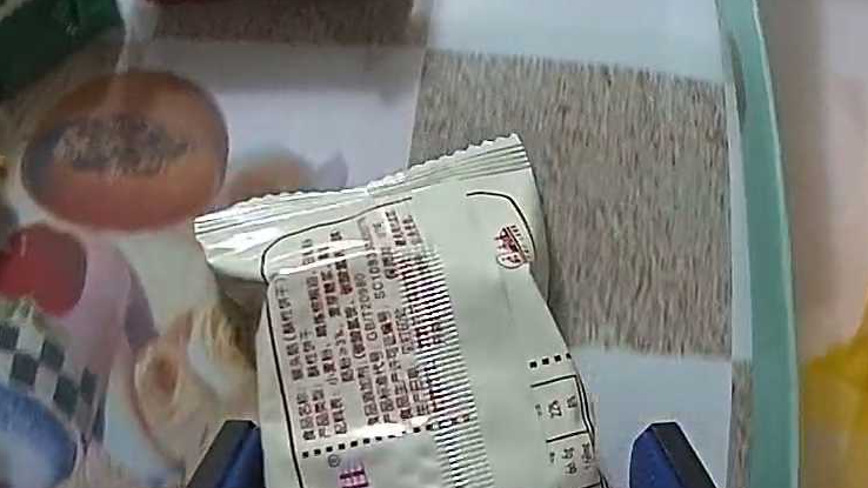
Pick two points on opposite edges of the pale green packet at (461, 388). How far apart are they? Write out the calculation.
True span ~ 4.9 cm
Edge pixels: (262, 445), (572, 358)
Span in the image = sqrt((572 - 262)**2 + (445 - 358)**2) = 322 px
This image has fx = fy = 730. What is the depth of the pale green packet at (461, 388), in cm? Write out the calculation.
Depth = focal length * true span / span in the image = 730 * 4.9 / 322 = 11.1 cm
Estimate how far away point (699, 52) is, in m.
0.151
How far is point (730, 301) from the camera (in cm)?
13.2
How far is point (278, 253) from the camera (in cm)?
11.8
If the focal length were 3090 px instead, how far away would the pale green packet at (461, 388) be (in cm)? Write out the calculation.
Depth = focal length * true span / span in the image = 3090 * 4.9 / 322 = 47.0 cm
